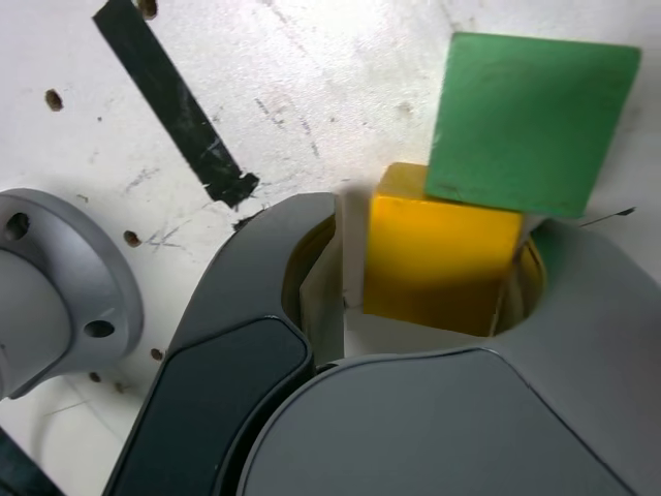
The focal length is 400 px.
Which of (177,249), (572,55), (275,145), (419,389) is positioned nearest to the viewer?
(419,389)

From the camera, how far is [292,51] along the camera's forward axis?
0.441ft

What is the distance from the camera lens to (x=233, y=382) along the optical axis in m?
0.066

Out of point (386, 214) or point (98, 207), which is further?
point (98, 207)

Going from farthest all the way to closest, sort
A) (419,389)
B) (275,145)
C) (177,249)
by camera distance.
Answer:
1. (177,249)
2. (275,145)
3. (419,389)

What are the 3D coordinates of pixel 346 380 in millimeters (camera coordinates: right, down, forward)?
(3, 20, 62)

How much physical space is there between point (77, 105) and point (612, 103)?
18.6 centimetres

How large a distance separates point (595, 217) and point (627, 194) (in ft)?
0.035

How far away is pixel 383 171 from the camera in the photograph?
14.2cm

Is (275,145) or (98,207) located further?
(98,207)

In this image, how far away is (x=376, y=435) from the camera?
0.054 m

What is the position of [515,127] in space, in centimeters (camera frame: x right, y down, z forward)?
(4.2, -2.7, 9.0)

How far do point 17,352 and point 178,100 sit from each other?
125 mm

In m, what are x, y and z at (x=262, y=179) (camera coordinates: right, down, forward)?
(-0.025, -0.027, 0.156)

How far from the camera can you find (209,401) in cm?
6.4

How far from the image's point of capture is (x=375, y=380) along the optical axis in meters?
0.061

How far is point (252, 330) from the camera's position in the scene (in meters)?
0.075

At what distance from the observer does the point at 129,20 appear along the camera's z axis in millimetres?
146

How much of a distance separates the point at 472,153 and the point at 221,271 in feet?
0.211

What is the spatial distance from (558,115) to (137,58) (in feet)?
0.473

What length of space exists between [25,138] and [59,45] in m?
0.050

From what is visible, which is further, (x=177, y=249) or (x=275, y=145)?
(x=177, y=249)

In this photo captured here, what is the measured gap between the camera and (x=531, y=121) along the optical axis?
0.292 feet
